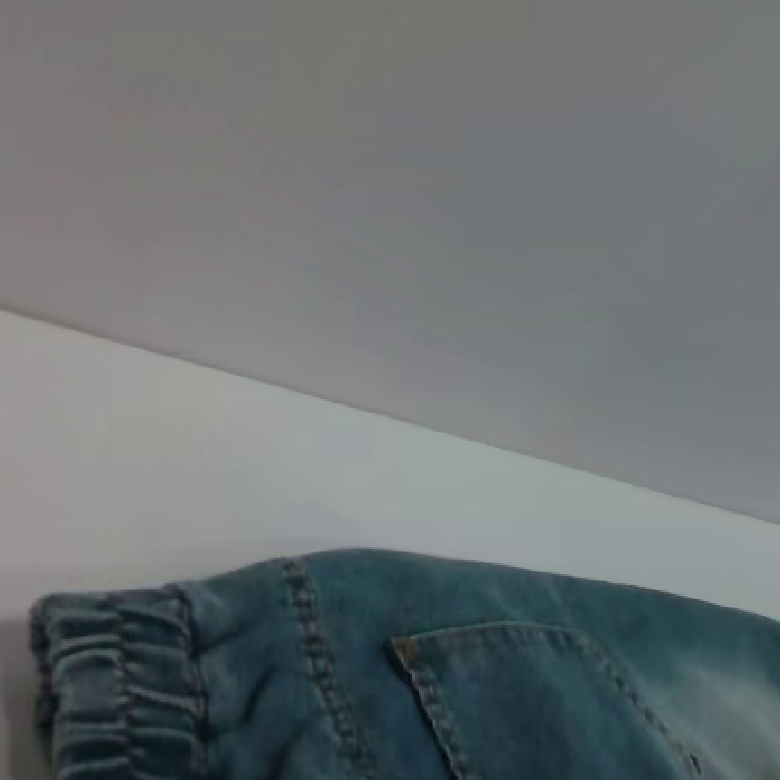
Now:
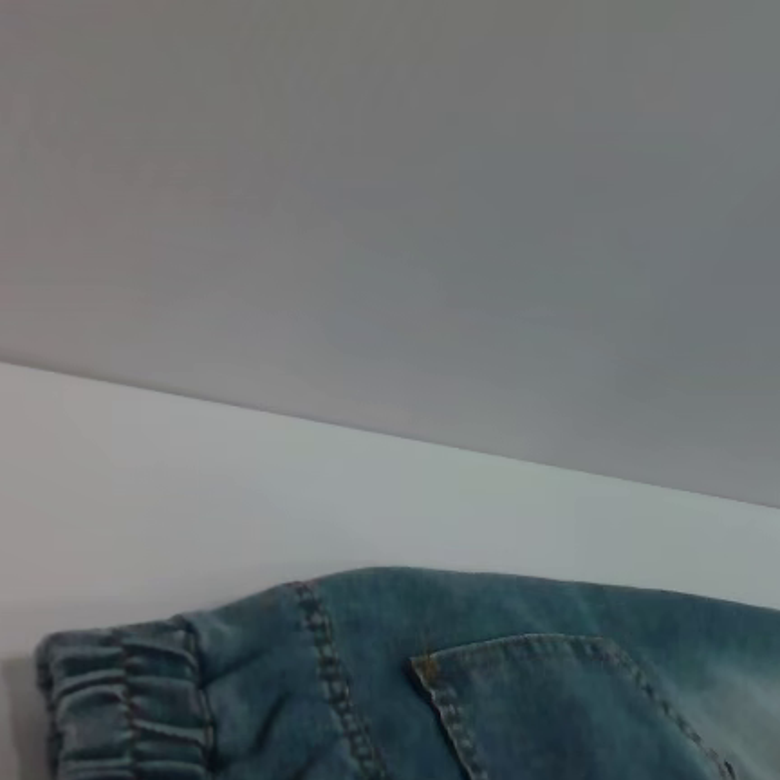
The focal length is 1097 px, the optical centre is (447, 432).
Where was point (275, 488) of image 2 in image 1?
[262, 468]
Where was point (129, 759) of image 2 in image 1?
[123, 724]
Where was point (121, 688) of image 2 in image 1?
[117, 653]
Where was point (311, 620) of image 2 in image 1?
[297, 596]
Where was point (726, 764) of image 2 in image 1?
[692, 757]
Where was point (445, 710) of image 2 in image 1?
[424, 691]
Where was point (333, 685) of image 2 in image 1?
[317, 662]
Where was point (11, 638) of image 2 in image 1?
[3, 602]
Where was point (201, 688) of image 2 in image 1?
[193, 658]
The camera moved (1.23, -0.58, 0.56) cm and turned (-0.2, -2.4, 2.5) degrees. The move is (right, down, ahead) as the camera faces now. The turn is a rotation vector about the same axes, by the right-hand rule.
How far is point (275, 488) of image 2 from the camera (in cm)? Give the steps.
Match in image 1: (262, 468)
Lens distortion: small
With the camera's turn undone = (262, 468) rotated by (0.2, 2.4, -2.5) degrees = (311, 471)
Shift in x = 311 − 275 = 36 px
Pixels from centre = 311 − 447 = -136 px
Depth = (focal length × move right − pixels from centre × move ahead) / shift = (1097 × 1.23 − (-136) × 0.56) / 36 = (1349.31 − (-76.16)) / 36 = 1425.47 / 36 = 39.6 cm
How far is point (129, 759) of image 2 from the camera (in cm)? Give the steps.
Match in image 1: (123, 724)
Lens distortion: small
With the camera's turn undone = (123, 724) rotated by (0.2, 2.4, -2.5) degrees = (185, 729)
Shift in x = 185 − 129 = 56 px
Pixels from centre = 185 − 447 = -262 px
Depth = (focal length × move right − pixels from centre × move ahead) / shift = (1097 × 1.23 − (-262) × 0.56) / 56 = (1349.31 − (-146.72)) / 56 = 1496.03 / 56 = 26.7 cm
